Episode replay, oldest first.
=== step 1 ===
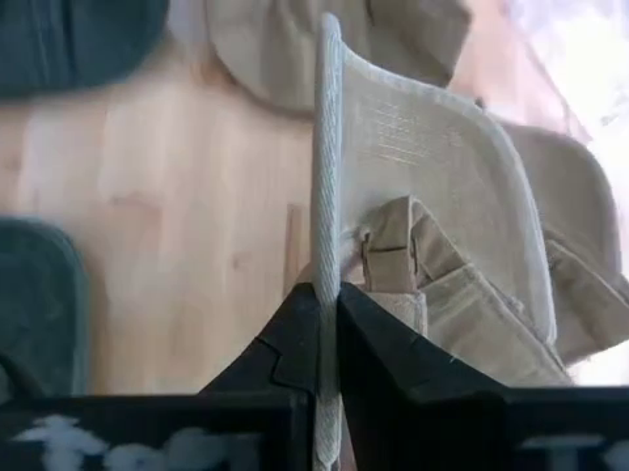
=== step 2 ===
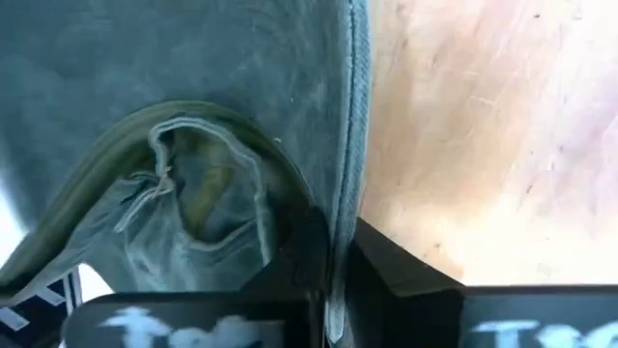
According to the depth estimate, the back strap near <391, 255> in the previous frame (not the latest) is 15.4 centimetres from the camera.
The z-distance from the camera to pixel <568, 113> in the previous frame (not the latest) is 41.6 centimetres.
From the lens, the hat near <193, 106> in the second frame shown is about 13.7 centimetres away.
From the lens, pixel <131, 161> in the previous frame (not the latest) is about 28.4 centimetres away.
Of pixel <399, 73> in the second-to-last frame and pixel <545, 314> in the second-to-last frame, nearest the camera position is pixel <545, 314> in the second-to-last frame.
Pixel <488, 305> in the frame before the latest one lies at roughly 15.9 centimetres from the camera.
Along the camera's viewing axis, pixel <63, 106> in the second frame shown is 16.1 centimetres out.
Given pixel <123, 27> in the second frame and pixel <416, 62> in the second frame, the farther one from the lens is pixel <123, 27> in the second frame.
